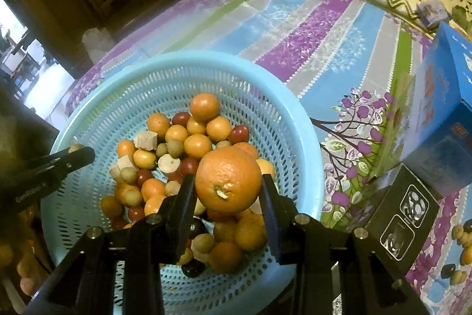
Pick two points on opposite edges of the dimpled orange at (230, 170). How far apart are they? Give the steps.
Actual size ~ 3.9 cm
Edges: (218, 212), (238, 148)
Size in the image = sqrt((238 - 218)**2 + (212 - 148)**2) = 67 px
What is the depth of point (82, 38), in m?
0.96
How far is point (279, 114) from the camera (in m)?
0.21
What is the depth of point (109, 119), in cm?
29.6
